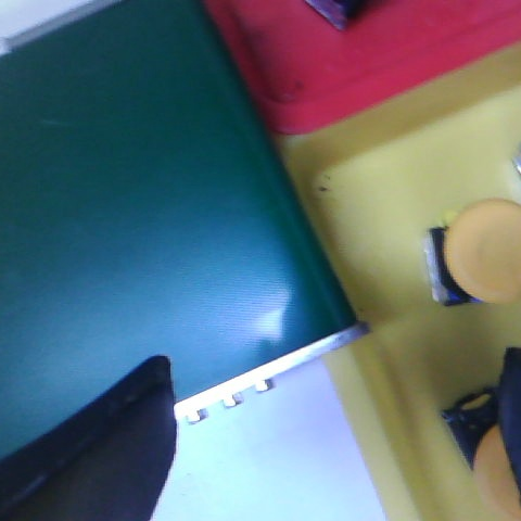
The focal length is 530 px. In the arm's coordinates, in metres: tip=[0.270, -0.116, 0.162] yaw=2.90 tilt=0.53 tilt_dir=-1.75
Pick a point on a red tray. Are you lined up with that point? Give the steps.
Red tray: at (310, 73)
Going straight down, the gripper lands at: (358, 366)
Offset right in the image ≈ -0.020 m
Offset up in the image ≈ 0.149 m
Image right, in the arm's axes = (cos(yaw), sin(yaw)) = (cos(2.90), sin(2.90)) = (-0.971, 0.239)
Image up, in the arm's axes = (-sin(yaw), cos(yaw)) = (-0.239, -0.971)
Move = offset right × image right + offset up × image up = -0.020 × (-0.971, 0.239) + 0.149 × (-0.239, -0.971) = (-0.016, -0.149) m
Target = tip + move = (0.270, -0.116) + (-0.016, -0.149) = (0.254, -0.265) m
Distance to move = √((-0.016)² + (-0.149)²) = 0.150 m
Lined up (within 0.02 m)? 0.150 ≥ 0.02, so no
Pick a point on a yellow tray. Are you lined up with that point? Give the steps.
Yellow tray: at (380, 174)
Going straight down, the gripper lands at: (358, 366)
Offset right in the image ≈ 0.014 m
Offset up in the image ≈ 0.095 m
Image right, in the arm's axes = (cos(yaw), sin(yaw)) = (cos(2.90), sin(2.90)) = (-0.971, 0.239)
Image up, in the arm's axes = (-sin(yaw), cos(yaw)) = (-0.239, -0.971)
Move = offset right × image right + offset up × image up = 0.014 × (-0.971, 0.239) + 0.095 × (-0.239, -0.971) = (-0.036, -0.089) m
Target = tip + move = (0.270, -0.116) + (-0.036, -0.089) = (0.234, -0.205) m
Distance to move = √((-0.036)² + (-0.089)²) = 0.096 m
Lined up (within 0.02 m)? 0.096 ≥ 0.02, so no
